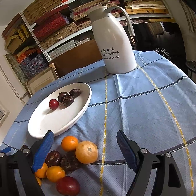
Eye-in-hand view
estimated width of the red fruit at (53, 104) (cm): 4
camera range to the red fruit at (53, 104) (cm): 34
